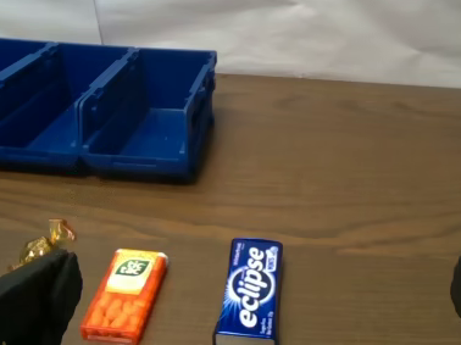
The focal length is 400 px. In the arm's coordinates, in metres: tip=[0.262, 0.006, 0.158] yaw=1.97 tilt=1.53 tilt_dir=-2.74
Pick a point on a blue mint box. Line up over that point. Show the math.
Blue mint box: at (246, 324)
Where the gripper would land: below the picture
Gap right in the picture ~ -0.011 m
Gap up in the picture ~ 0.077 m
Picture right, in the arm's axes = (cos(yaw), sin(yaw)) = (cos(1.97), sin(1.97)) = (-0.389, 0.921)
Picture up, in the arm's axes = (-sin(yaw), cos(yaw)) = (-0.921, -0.389)
Move = gap right * picture right + gap up * picture up = -0.011 * (-0.389, 0.921) + 0.077 * (-0.921, -0.389) = (-0.067, -0.040) m
New position = tip + move = (0.262, 0.006) + (-0.067, -0.040) = (0.195, -0.034) m
Length of the move = sqrt((-0.067)**2 + (-0.040)**2) = 0.078 m
Lined up before moving (within 0.02 m)? 0.078 >= 0.02, so no
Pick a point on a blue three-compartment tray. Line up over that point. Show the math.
Blue three-compartment tray: at (38, 100)
Where the gripper would land: below the picture
Gap right in the picture ~ -0.261 m
Gap up in the picture ~ 0.318 m
Picture right, in the arm's axes = (cos(yaw), sin(yaw)) = (cos(1.97), sin(1.97)) = (-0.389, 0.921)
Picture up, in the arm's axes = (-sin(yaw), cos(yaw)) = (-0.921, -0.389)
Move = gap right * picture right + gap up * picture up = -0.261 * (-0.389, 0.921) + 0.318 * (-0.921, -0.389) = (-0.191, -0.364) m
New position = tip + move = (0.262, 0.006) + (-0.191, -0.364) = (0.071, -0.358) m
Length of the move = sqrt((-0.191)**2 + (-0.364)**2) = 0.411 m
Lined up before moving (within 0.02 m)? 0.411 >= 0.02, so no
